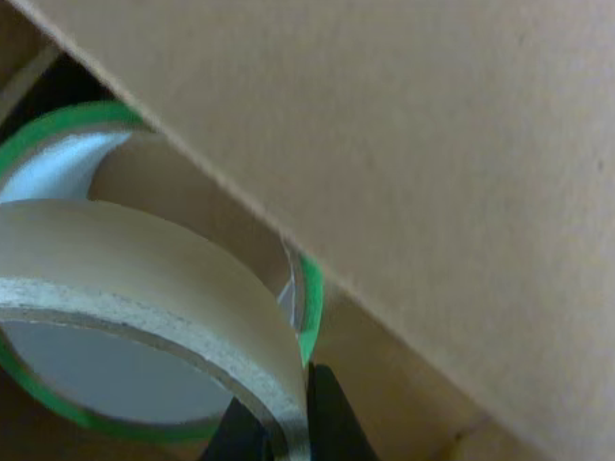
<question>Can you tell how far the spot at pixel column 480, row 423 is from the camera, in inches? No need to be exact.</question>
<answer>7 in.</answer>
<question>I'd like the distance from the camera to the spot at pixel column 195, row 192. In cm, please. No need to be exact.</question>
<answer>15 cm.</answer>
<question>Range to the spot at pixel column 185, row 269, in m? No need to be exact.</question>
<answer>0.07 m.</answer>
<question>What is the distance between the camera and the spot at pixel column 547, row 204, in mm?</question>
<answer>61 mm.</answer>
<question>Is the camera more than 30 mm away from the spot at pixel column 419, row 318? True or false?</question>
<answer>True.</answer>
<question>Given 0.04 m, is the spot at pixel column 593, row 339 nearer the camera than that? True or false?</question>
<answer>False.</answer>
